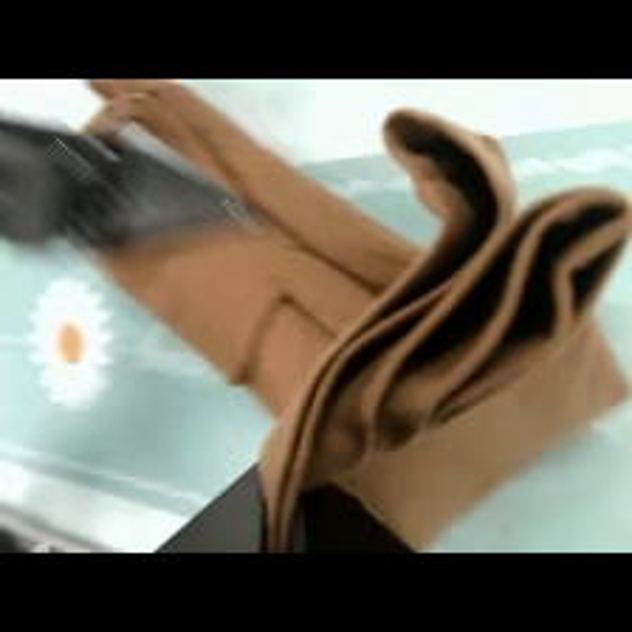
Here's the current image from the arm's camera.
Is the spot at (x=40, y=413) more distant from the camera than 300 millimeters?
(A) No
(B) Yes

B

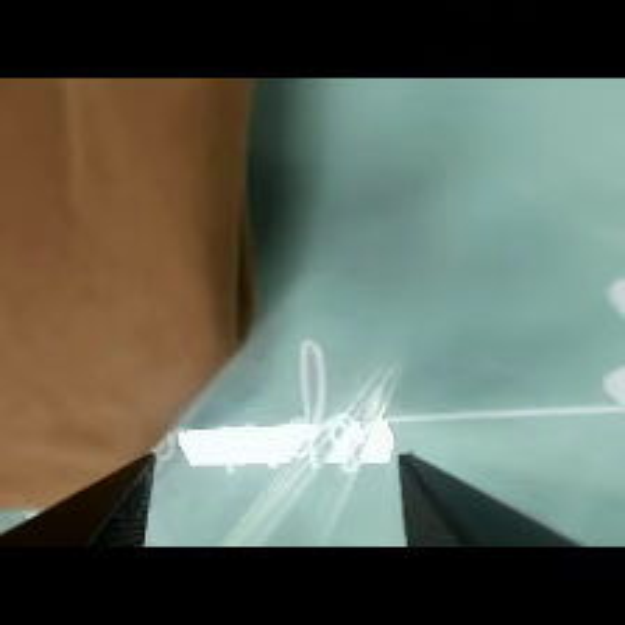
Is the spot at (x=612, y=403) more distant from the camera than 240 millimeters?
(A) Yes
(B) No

B

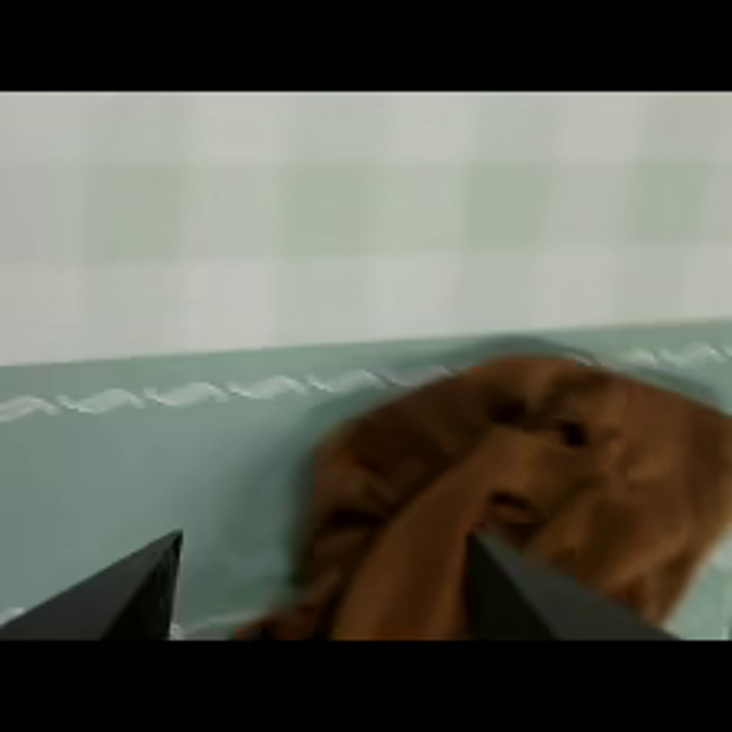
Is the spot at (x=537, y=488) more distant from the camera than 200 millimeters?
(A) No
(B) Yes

B

